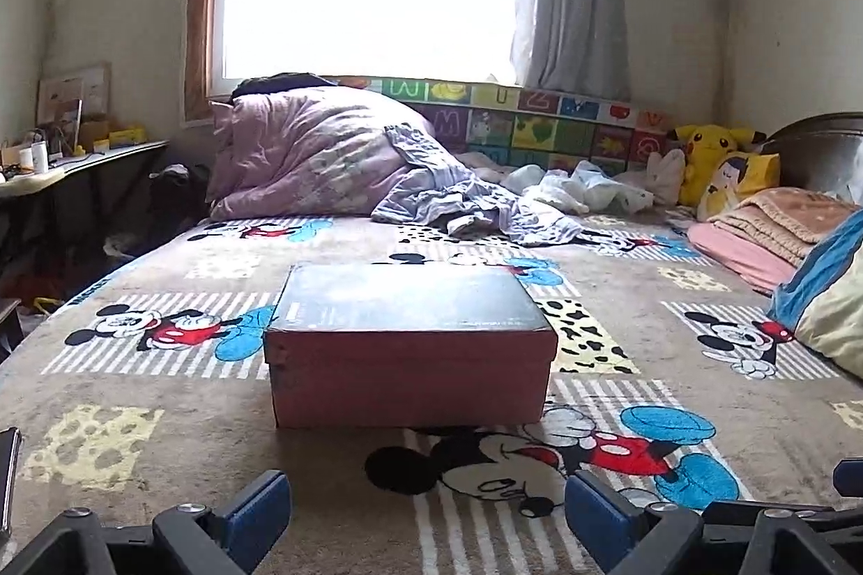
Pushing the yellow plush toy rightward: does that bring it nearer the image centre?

no

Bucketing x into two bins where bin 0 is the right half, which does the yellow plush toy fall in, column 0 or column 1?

column 0

